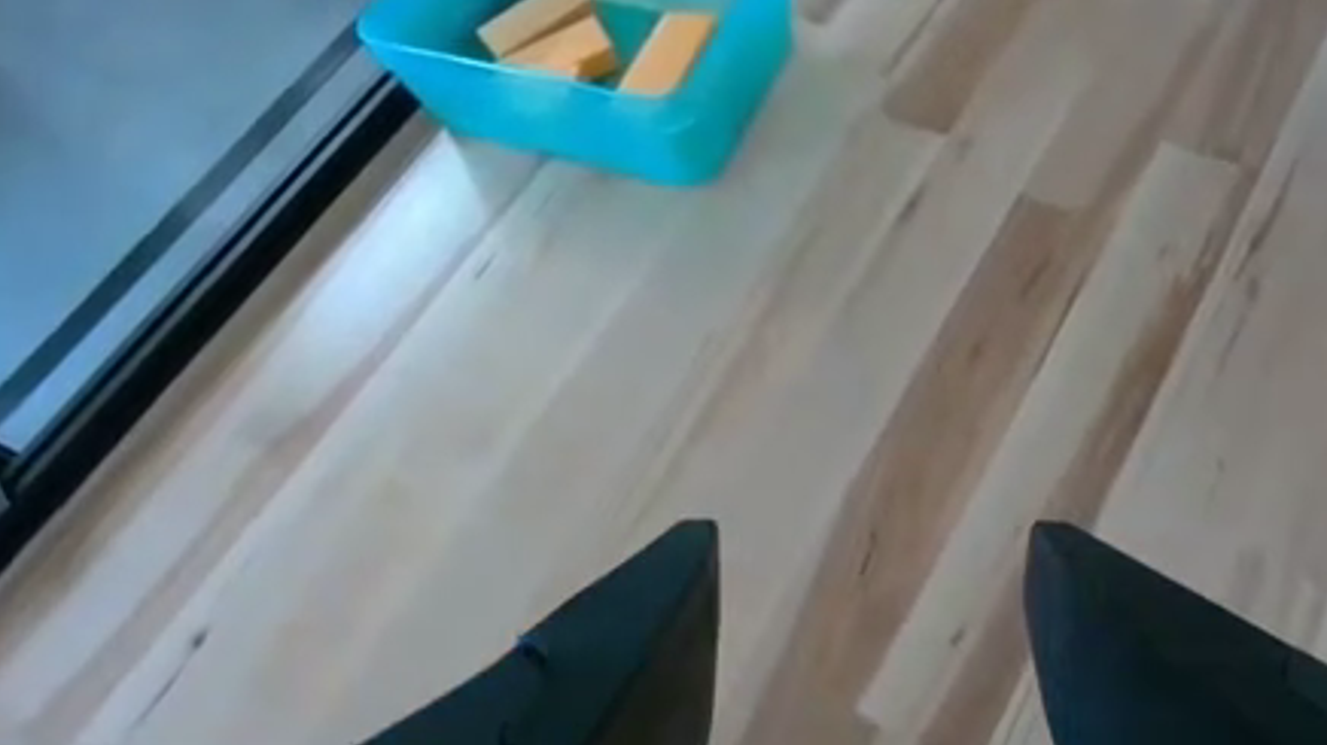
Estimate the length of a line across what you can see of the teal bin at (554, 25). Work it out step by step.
Real size: about 20.4 cm
Endpoints: (371, 5), (788, 52)
Size in the image = sqrt((788 - 371)^2 + (52 - 5)^2) = 420 px
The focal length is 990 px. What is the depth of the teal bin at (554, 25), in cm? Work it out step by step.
Distance from the camera = focal length * real size / size in the image = 990 * 20.4 / 420 = 48.1 cm
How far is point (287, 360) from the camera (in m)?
0.461
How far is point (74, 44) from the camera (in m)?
2.144
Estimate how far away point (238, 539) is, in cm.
41.9
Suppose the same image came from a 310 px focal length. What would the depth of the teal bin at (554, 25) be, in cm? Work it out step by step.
Distance from the camera = focal length * real size / size in the image = 310 * 20.4 / 420 = 15.1 cm
